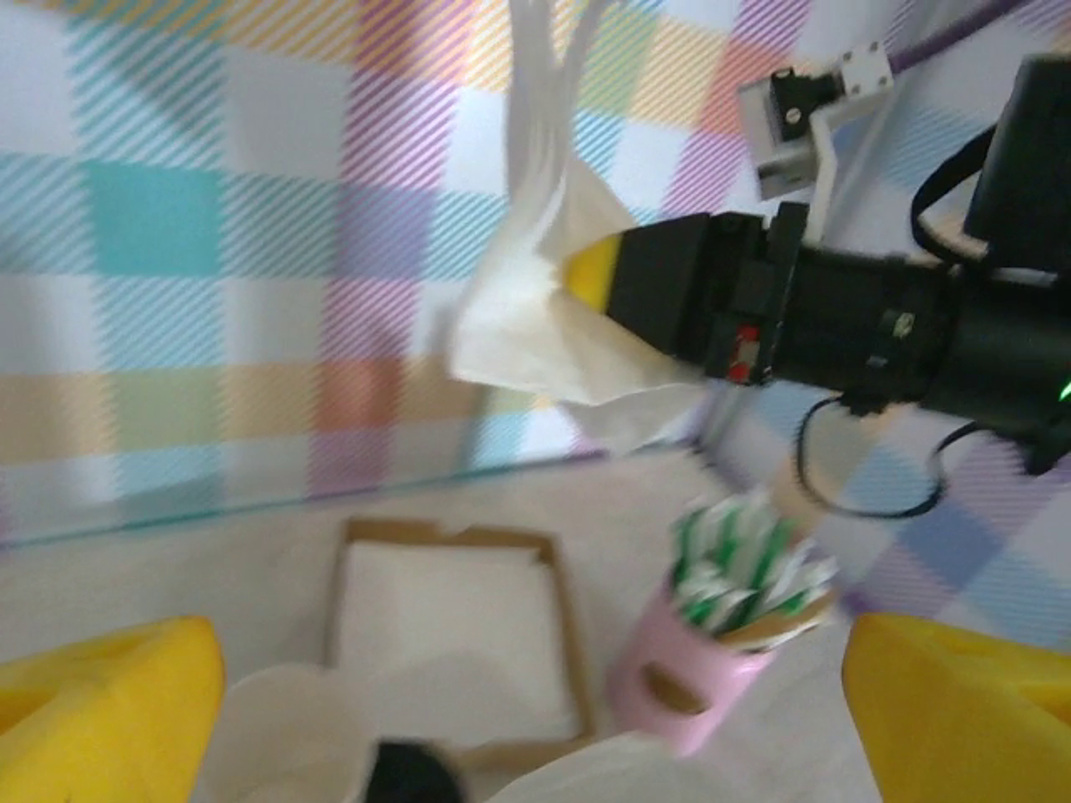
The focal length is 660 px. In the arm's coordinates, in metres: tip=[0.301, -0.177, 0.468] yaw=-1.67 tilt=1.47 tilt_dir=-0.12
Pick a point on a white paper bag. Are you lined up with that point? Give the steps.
White paper bag: pixel (522, 335)
Where the gripper would land, going straight down: below the image
Gap right in the image ≈ 0.009 m
Gap up in the image ≈ 0.190 m
Image right, in the arm's axes = (cos(yaw), sin(yaw)) = (cos(-1.67), sin(-1.67)) = (-0.099, -0.995)
Image up, in the arm's axes = (-sin(yaw), cos(yaw)) = (0.995, -0.099)
Move = gap right × image right + gap up × image up = 0.009 × (-0.099, -0.995) + 0.190 × (0.995, -0.099) = (0.188, -0.028) m
Goal = tip + move = (0.301, -0.177) + (0.188, -0.028) = (0.489, -0.205) m
Distance to move = √(0.188² + (-0.028)²) = 0.190 m
Lined up (within 0.02 m)? 0.190 ≥ 0.02, so no
